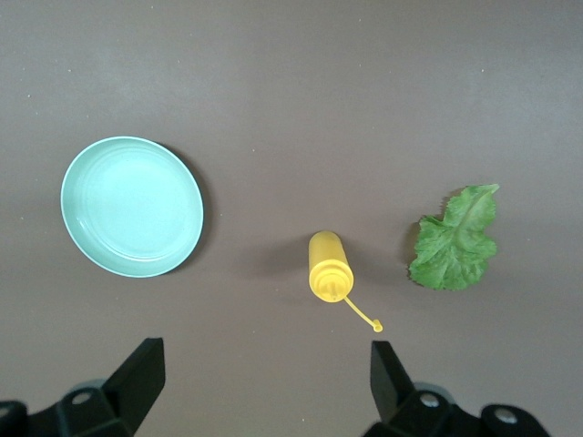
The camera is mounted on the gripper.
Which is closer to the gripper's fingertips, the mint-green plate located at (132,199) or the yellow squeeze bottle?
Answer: yellow squeeze bottle
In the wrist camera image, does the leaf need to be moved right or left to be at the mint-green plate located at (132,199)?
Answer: left
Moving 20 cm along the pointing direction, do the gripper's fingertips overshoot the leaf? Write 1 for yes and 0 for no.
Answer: 0
